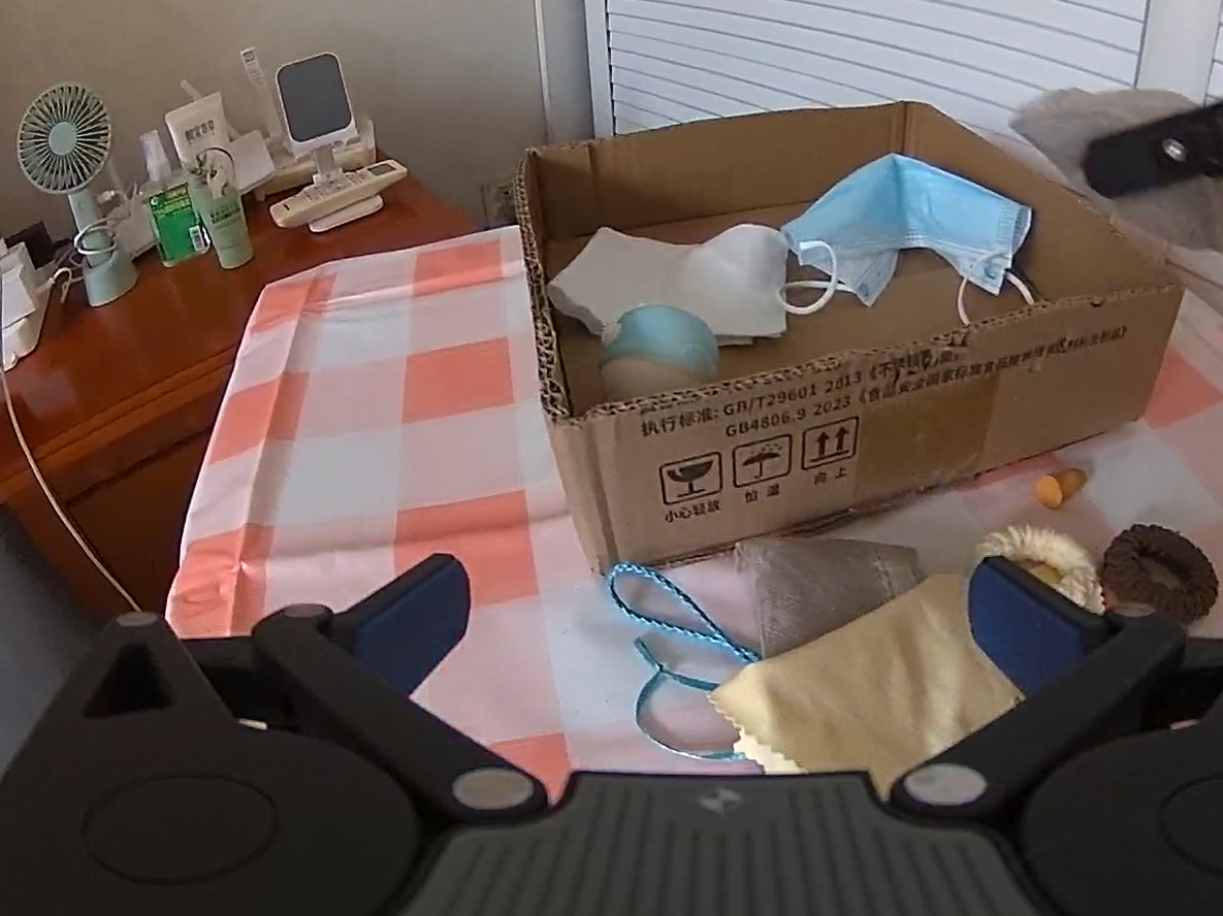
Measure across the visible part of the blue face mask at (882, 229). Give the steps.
True size ≈ 10.5 cm
Edge pixels: (814, 203), (1010, 279)
Size in the image = √((1010 - 814)² + (279 - 203)²) = 210 px
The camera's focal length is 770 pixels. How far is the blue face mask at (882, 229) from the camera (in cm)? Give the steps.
Distance = focal length × true size / size in the image = 770 × 10.5 / 210 = 38.5 cm
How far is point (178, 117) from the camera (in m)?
0.491
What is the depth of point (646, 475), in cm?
24.1
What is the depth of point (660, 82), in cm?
91.5
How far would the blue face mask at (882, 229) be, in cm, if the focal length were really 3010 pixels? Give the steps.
Distance = focal length × true size / size in the image = 3010 × 10.5 / 210 = 150.5 cm
